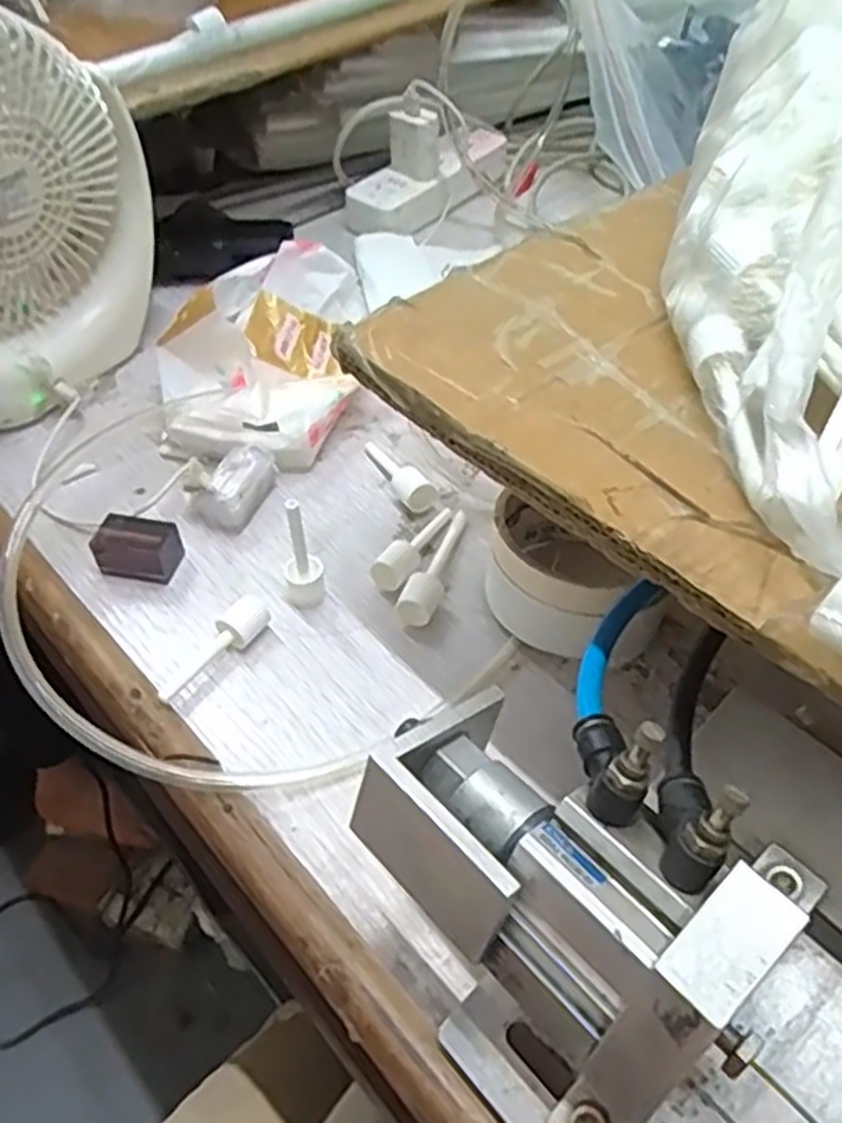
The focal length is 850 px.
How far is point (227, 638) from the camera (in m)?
0.39
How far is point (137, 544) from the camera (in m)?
0.43
